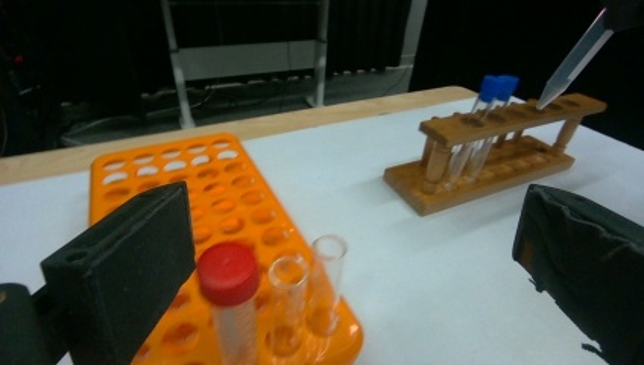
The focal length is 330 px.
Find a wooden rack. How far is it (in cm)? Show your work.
Location: (521, 160)
Endpoints: (386, 180), (603, 110)
Apparent size = √((603 − 386)² + (180 − 110)²) = 228 px
Actual size ≈ 25.7 cm
Distance from the camera = focal length × actual size ÷ apparent size = 330 × 25.7 ÷ 228 = 37.2 cm
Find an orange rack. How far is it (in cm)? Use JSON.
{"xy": [237, 213], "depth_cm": 23.5}
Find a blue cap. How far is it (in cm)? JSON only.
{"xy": [508, 81], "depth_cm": 28.2}
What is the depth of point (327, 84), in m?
2.358
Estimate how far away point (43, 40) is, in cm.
149.3
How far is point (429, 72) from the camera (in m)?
1.473
